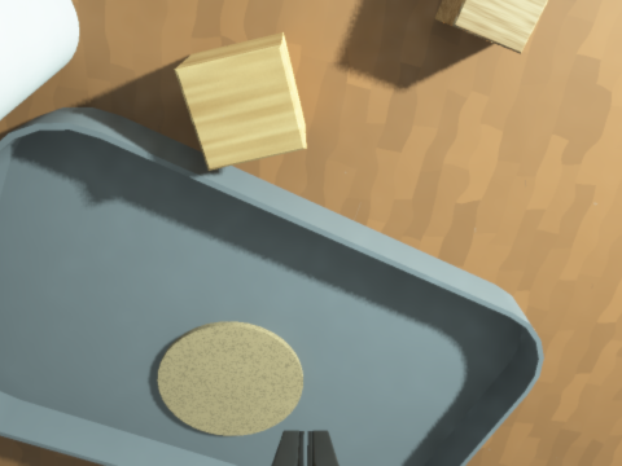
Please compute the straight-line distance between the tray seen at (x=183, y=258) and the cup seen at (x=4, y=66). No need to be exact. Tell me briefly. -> 6 in
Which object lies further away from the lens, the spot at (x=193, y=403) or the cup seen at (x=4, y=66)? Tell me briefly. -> Probably the spot at (x=193, y=403).
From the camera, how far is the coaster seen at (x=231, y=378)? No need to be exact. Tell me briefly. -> 13 in, roughly.
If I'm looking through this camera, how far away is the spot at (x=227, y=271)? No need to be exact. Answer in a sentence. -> I'd say 11 in.
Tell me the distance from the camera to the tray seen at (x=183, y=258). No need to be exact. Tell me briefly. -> Roughly 11 in from the viewpoint.
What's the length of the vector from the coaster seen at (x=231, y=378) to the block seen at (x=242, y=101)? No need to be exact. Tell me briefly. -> Straight line: 7 in.
